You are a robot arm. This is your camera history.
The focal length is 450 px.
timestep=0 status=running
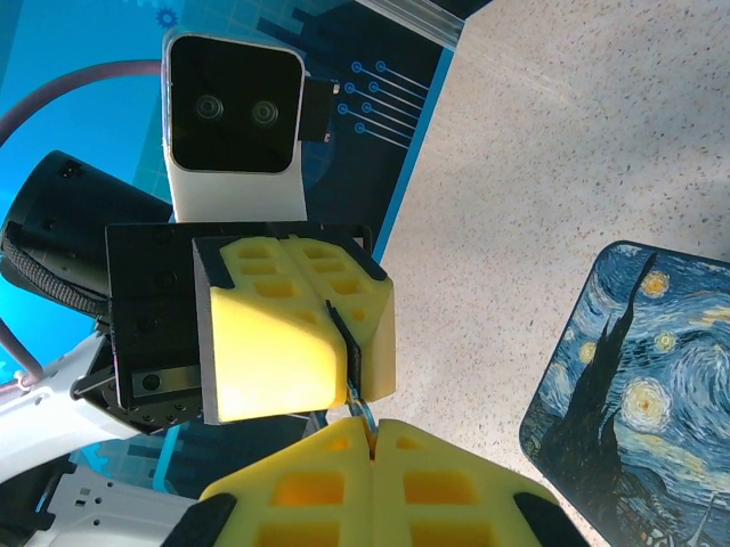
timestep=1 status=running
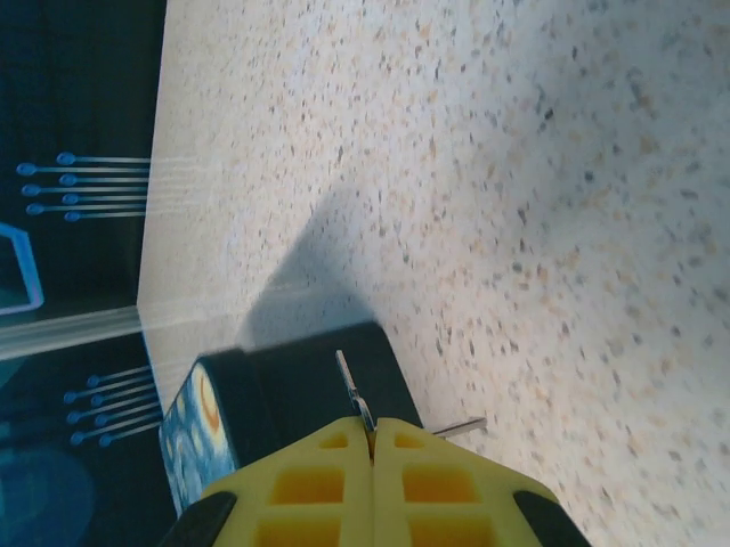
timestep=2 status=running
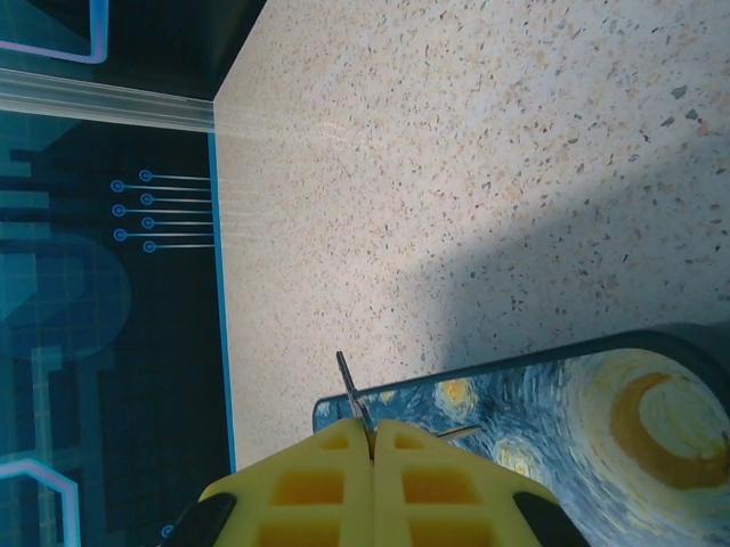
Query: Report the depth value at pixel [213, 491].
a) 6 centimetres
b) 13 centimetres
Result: a)
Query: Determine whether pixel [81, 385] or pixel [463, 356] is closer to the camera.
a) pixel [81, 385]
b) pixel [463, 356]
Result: b)
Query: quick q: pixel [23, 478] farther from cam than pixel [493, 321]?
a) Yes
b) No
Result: a)
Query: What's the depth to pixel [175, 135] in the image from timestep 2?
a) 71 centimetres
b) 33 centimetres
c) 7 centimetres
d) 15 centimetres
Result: a)
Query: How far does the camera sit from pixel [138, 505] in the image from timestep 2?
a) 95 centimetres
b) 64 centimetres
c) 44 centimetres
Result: b)
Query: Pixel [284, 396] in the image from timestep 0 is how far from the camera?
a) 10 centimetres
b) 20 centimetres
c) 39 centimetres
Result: a)
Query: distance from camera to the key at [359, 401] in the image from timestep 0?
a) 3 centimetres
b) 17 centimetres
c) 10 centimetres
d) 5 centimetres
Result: c)
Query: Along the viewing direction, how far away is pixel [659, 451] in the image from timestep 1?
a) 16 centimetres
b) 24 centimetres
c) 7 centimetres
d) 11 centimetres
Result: d)
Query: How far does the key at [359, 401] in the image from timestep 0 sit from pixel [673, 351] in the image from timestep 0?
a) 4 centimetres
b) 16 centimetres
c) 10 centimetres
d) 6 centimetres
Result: b)
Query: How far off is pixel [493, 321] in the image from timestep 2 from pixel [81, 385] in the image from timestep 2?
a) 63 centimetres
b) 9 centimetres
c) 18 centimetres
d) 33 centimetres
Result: a)
